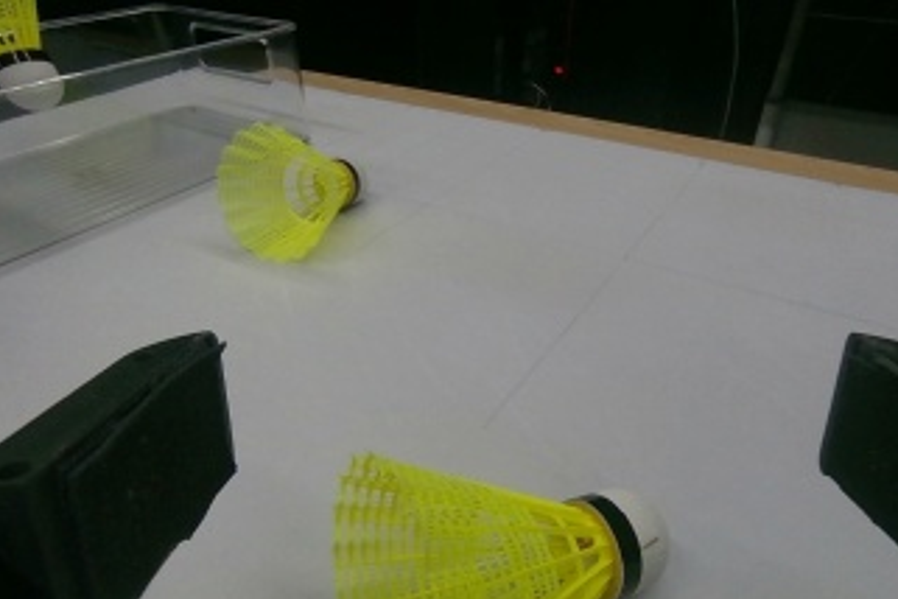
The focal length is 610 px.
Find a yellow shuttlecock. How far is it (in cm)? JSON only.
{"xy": [538, 566], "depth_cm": 12.5}
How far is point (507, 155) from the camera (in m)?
0.403
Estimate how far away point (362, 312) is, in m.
0.264
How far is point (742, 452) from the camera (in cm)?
20.1
